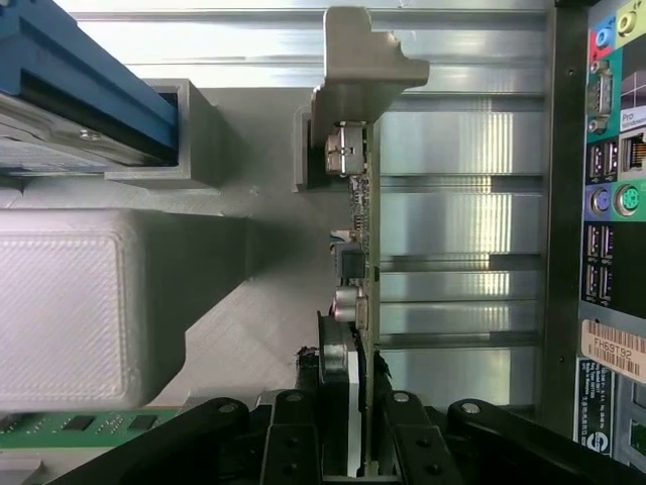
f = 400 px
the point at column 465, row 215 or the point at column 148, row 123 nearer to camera point at column 148, row 123
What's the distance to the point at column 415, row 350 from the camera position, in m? 0.204
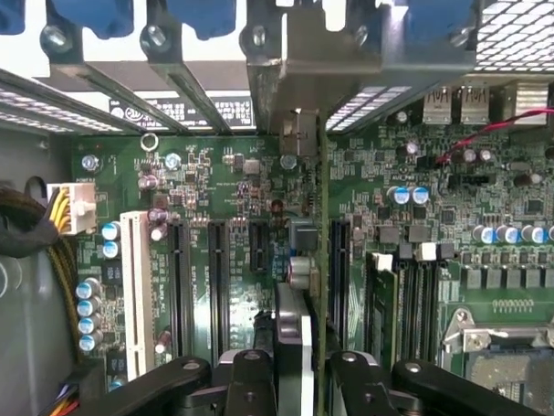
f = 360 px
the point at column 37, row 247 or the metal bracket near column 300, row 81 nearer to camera metal bracket near column 300, row 81
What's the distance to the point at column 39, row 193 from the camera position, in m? 0.169
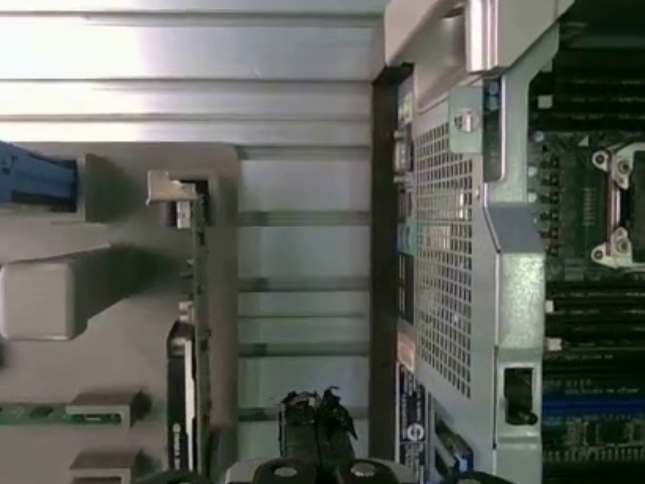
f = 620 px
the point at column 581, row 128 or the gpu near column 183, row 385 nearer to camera gpu near column 183, row 385
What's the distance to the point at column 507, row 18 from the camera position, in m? 0.212
